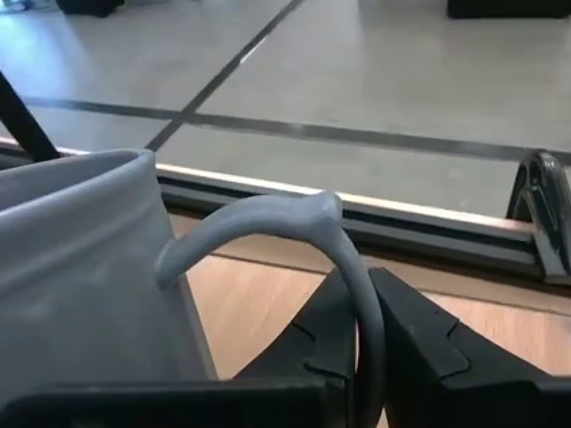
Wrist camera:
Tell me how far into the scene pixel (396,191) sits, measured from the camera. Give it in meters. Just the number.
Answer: 1.448
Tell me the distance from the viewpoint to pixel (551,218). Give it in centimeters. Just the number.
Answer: 19.3
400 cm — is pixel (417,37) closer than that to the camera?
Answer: Yes
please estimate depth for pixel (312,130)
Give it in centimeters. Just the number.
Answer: 177.2
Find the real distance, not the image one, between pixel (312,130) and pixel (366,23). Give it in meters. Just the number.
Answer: 0.948
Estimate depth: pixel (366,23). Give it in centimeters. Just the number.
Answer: 233.1
